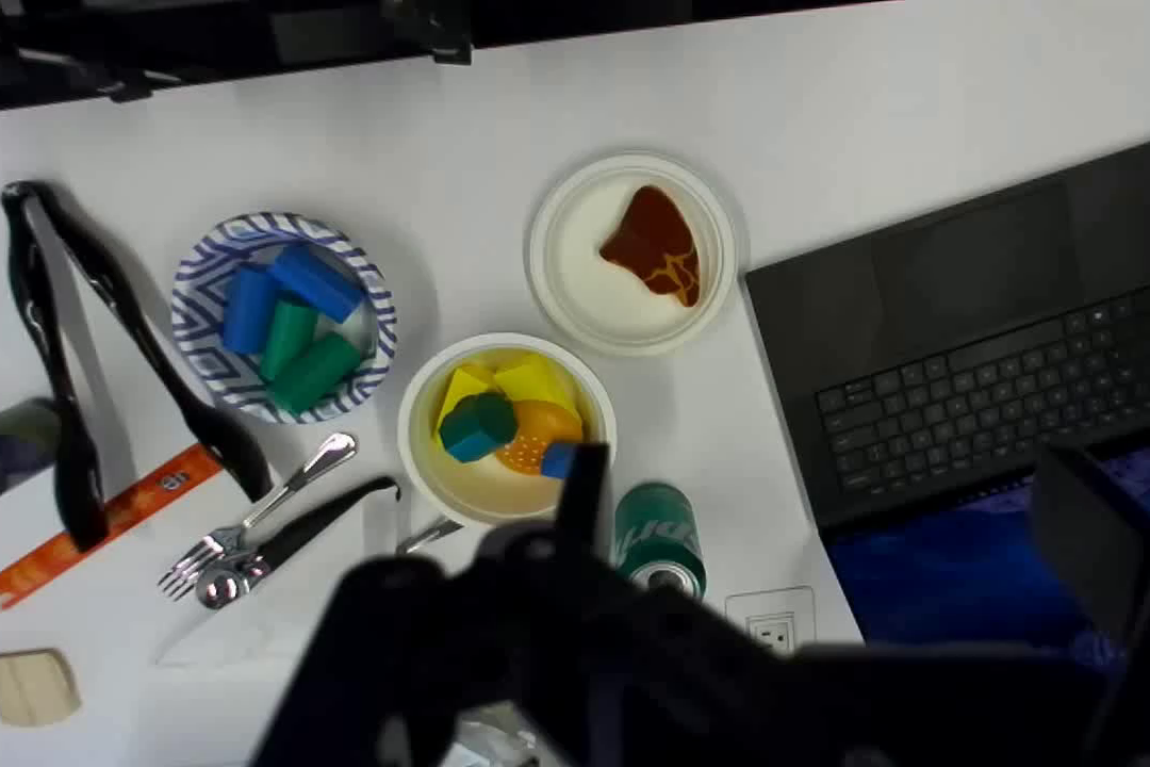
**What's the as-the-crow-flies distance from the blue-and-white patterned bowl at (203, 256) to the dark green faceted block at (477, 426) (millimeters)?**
214mm

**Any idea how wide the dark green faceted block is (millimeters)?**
56mm

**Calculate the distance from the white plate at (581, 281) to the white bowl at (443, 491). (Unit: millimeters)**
189mm

